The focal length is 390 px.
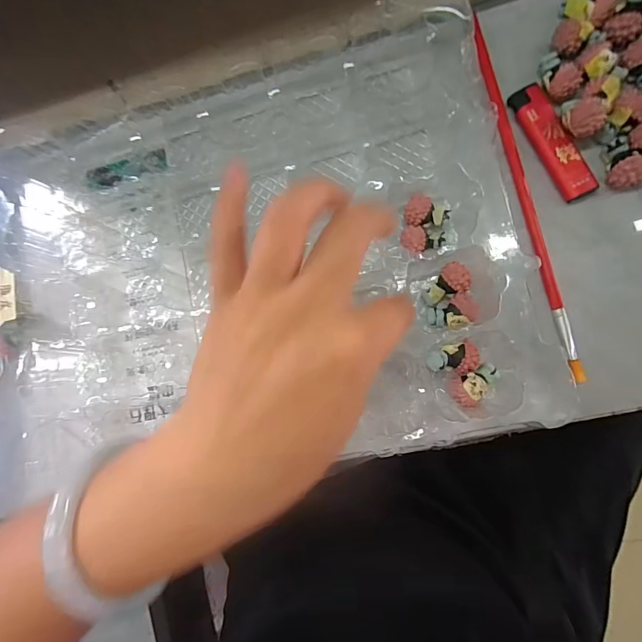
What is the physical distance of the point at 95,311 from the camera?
28.8 centimetres

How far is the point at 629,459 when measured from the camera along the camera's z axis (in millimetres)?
403

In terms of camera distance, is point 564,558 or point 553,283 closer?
point 553,283

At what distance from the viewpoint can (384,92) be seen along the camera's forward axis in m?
0.274

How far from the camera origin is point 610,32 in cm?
24.5

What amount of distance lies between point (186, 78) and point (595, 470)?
507mm

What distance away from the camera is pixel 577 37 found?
24.2 centimetres

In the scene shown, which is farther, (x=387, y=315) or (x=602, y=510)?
(x=602, y=510)

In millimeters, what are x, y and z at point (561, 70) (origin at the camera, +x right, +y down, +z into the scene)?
(146, -152, 243)

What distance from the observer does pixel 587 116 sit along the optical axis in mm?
228

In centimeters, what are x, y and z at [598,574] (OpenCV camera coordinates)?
(26.8, 24.6, 37.7)

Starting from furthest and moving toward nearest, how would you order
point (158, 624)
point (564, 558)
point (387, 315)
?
point (158, 624) > point (564, 558) > point (387, 315)

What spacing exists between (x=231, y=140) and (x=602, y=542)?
50.3 centimetres

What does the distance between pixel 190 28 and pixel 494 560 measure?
50.8 centimetres

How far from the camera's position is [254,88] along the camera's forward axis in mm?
282

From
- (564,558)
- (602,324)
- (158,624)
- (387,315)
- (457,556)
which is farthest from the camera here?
(158,624)

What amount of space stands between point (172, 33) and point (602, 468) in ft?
1.824

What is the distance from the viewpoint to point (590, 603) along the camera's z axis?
0.367 metres

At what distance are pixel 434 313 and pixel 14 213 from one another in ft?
0.964

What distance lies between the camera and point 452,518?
36.3 cm

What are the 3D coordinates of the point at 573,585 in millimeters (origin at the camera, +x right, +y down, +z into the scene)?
(237, 248, 364)

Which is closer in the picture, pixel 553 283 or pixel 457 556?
pixel 553 283

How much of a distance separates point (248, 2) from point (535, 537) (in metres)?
0.526
